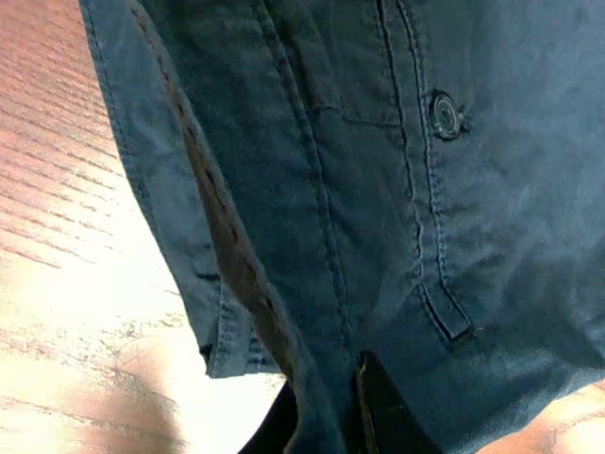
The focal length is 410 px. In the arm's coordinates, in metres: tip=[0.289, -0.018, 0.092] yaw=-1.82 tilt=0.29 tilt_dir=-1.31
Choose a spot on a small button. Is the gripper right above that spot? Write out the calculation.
Small button: pixel (446, 121)
Where the gripper would land: (281, 230)
Error right in the picture ~ 0.078 m
Error up in the picture ~ 0.050 m
Picture right, in the arm's axes = (cos(yaw), sin(yaw)) = (cos(-1.82), sin(-1.82)) = (-0.247, -0.969)
Picture up, in the arm's axes = (-sin(yaw), cos(yaw)) = (0.969, -0.247)
Move = error right * picture right + error up * picture up = 0.078 * (-0.247, -0.969) + 0.050 * (0.969, -0.247) = (0.029, -0.088) m
Target = tip + move = (0.289, -0.018) + (0.029, -0.088) = (0.318, -0.106) m
Length of the move = sqrt(0.029**2 + (-0.088)**2) = 0.093 m
Lined up (within 0.02 m)? 0.093 >= 0.02, so no
